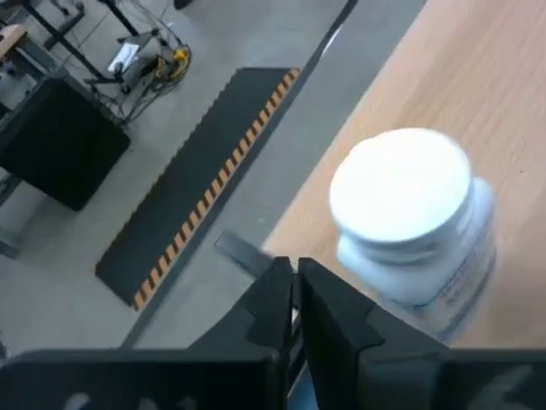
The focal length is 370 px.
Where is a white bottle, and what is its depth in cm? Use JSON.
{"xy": [411, 204], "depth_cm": 9.9}
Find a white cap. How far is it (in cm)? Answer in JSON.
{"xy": [400, 182], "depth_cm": 10.4}
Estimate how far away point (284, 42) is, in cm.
209.6
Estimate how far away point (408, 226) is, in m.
0.096
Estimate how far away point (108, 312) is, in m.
1.690
